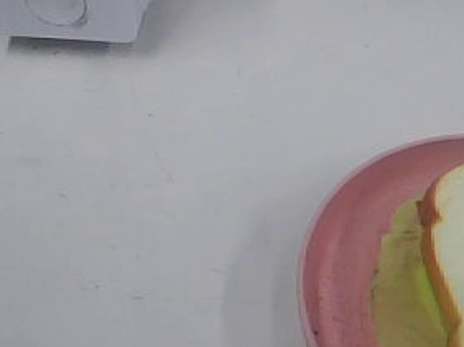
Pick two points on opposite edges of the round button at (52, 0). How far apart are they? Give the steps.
True size: about 3.6 cm
Endpoints: (25, 0), (84, 0)
Apparent size = 84 - 25 = 59 px
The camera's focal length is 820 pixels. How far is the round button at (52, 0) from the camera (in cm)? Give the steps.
Distance = focal length * true size / apparent size = 820 * 3.6 / 59 = 50.0 cm
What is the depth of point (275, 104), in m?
0.509
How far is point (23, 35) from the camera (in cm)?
51.5
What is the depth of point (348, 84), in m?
0.523
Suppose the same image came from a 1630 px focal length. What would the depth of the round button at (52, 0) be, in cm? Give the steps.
Distance = focal length * true size / apparent size = 1630 * 3.6 / 59 = 99.5 cm
